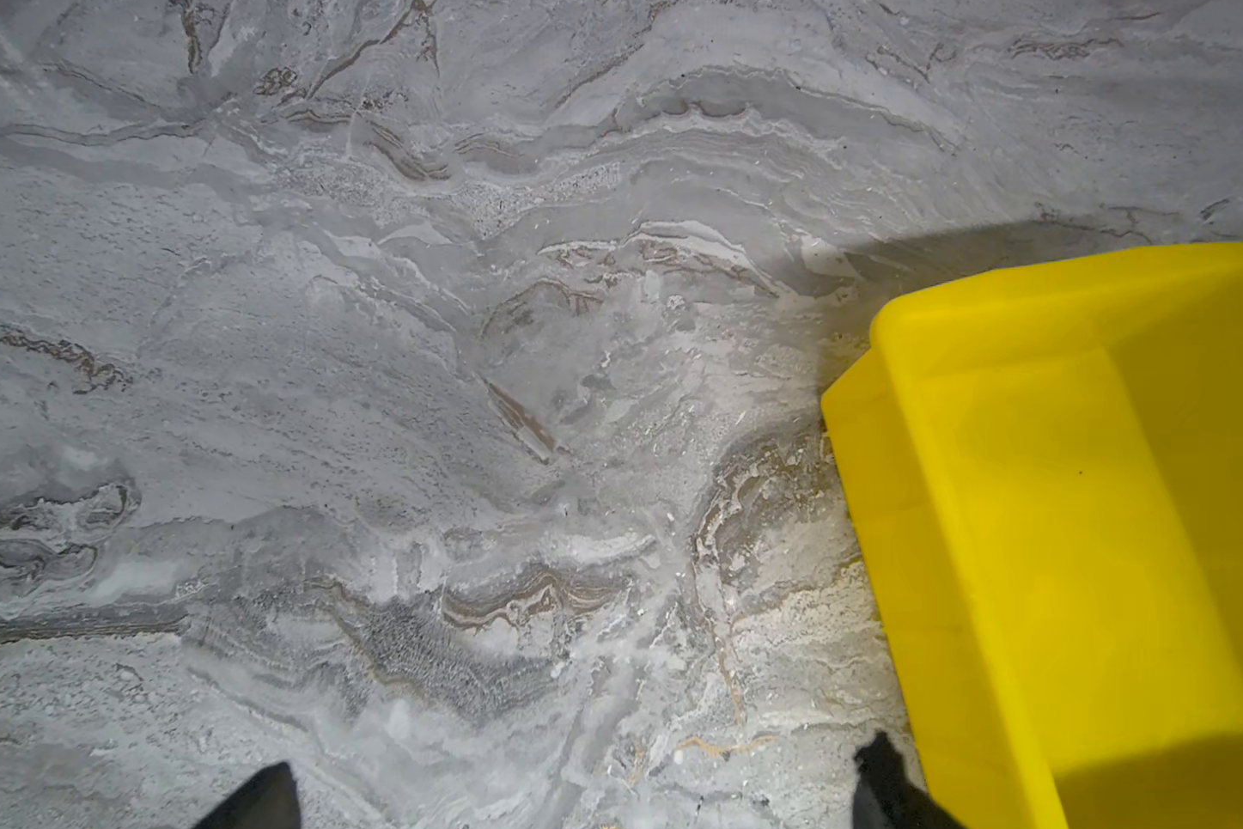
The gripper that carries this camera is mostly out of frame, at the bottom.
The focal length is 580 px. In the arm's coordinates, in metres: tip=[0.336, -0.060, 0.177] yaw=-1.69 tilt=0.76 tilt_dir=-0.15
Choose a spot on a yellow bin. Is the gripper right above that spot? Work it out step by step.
Yellow bin: at (1135, 520)
Spot straight below the gripper: (574, 722)
Offset right in the picture ~ 0.276 m
Offset up in the picture ~ 0.086 m
Picture right, in the arm's axes = (cos(yaw), sin(yaw)) = (cos(-1.69), sin(-1.69)) = (-0.119, -0.993)
Picture up, in the arm's axes = (-sin(yaw), cos(yaw)) = (0.993, -0.119)
Move = offset right * picture right + offset up * picture up = 0.276 * (-0.119, -0.993) + 0.086 * (0.993, -0.119) = (0.053, -0.284) m
Target = tip + move = (0.336, -0.060) + (0.053, -0.284) = (0.389, -0.344) m
Distance to move = sqrt(0.053**2 + (-0.284)**2) = 0.289 m
Lined up (within 0.02 m)? 0.289 >= 0.02, so no
